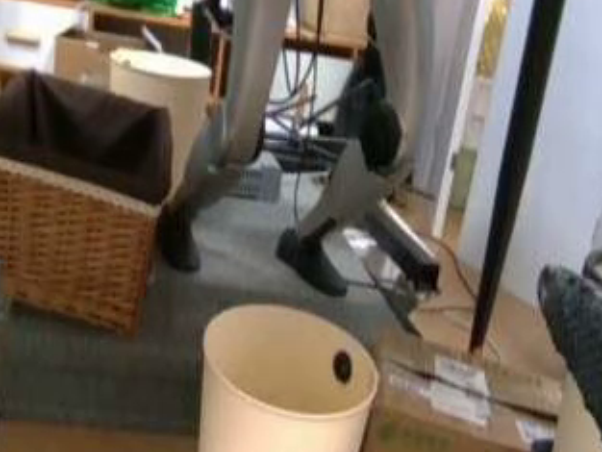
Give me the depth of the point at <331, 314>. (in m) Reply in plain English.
About 1.29 m.

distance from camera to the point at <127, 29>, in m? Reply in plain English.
The camera is 2.29 m from the point at <127, 29>.

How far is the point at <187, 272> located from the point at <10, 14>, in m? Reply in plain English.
Around 1.34 m.

